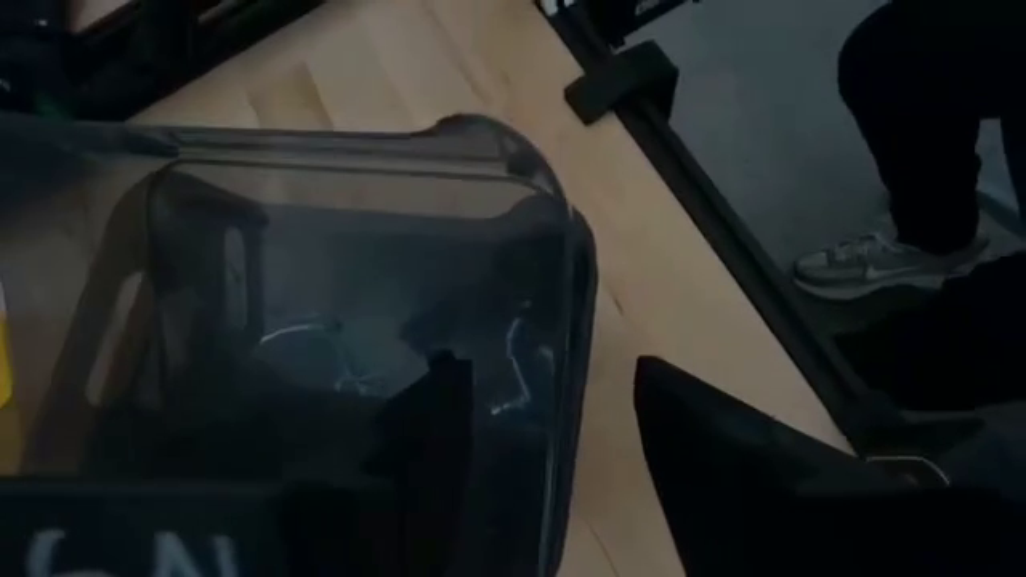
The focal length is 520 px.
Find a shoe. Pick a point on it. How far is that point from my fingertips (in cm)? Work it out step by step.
Where the fingertips would meet: at (564, 383), depth ≈ 11.0 cm
Shoe: at (871, 263), depth ≈ 100.2 cm
Forward = object depth - fingertip depth = 100.2 - 11.0 = 89.2 cm
Right of the fingertips ≈ 68.1 cm
Down from the fingertips ≈ -7.7 cm
Total distance = sqrt(forward^2 + right^2 + down^2) = sqrt(89.2^2 + 68.1^2 + (-7.7)^2) = 112.5 cm
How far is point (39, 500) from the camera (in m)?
0.034
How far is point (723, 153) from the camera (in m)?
1.206
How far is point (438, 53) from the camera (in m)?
0.351
